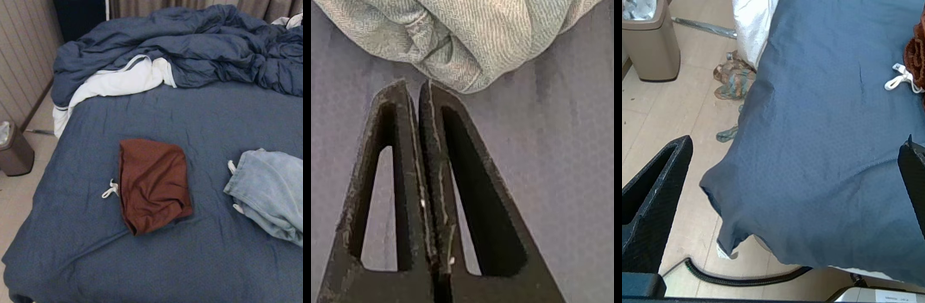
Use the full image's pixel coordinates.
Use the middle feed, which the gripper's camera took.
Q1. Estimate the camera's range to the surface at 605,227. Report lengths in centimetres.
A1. 36.3 centimetres

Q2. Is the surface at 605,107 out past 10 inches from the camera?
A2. yes

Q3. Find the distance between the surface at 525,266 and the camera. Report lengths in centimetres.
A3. 8.9 centimetres

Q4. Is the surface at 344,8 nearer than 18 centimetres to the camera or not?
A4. no

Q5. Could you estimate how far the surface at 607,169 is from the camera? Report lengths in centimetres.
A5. 37.5 centimetres

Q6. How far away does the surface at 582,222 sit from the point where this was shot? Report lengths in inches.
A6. 14.2 inches

